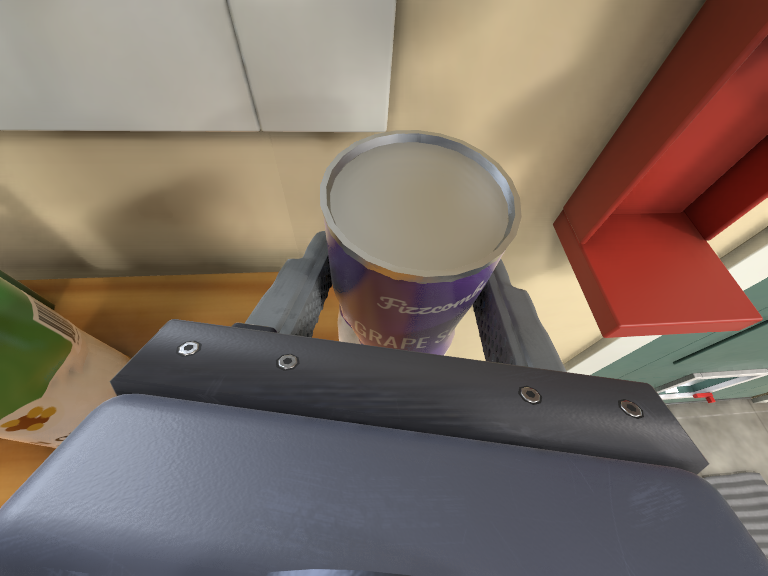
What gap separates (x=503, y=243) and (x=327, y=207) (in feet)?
0.177

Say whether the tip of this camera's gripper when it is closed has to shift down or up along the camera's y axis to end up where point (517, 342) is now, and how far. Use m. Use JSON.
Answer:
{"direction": "down", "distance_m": 0.030}

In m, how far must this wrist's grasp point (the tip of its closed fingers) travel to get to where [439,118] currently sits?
0.106

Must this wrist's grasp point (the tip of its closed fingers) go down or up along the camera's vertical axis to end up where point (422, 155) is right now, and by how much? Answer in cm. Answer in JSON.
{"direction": "up", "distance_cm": 3.5}

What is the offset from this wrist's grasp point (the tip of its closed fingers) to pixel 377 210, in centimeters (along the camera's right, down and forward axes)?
(-1.2, -1.2, -5.3)

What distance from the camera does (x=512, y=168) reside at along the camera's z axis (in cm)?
24.9

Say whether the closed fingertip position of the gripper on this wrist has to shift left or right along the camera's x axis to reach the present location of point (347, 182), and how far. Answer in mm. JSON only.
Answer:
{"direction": "left", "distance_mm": 22}

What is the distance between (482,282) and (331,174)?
61mm

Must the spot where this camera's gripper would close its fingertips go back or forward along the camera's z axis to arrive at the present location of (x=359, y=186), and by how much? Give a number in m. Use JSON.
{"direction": "back", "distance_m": 0.048}

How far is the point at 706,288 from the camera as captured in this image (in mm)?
253

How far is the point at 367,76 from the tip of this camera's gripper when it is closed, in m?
0.093

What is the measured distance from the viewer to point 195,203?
0.253m

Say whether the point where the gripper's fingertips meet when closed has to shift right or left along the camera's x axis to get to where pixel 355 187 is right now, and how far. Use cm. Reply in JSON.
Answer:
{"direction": "left", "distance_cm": 2.0}

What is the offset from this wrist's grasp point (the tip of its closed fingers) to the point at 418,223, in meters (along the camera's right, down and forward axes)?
(0.001, -0.007, -0.055)

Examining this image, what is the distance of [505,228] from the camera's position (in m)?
0.109

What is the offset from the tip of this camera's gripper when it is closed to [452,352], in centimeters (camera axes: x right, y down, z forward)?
(10.2, 11.9, 40.2)

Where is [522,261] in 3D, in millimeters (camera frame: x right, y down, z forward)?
(142, -27, 353)

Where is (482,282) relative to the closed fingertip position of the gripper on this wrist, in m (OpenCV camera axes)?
(0.022, 0.011, -0.050)

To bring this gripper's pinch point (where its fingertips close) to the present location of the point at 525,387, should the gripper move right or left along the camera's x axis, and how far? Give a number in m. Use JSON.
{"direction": "right", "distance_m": 0.019}

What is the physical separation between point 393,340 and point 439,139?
0.077 m
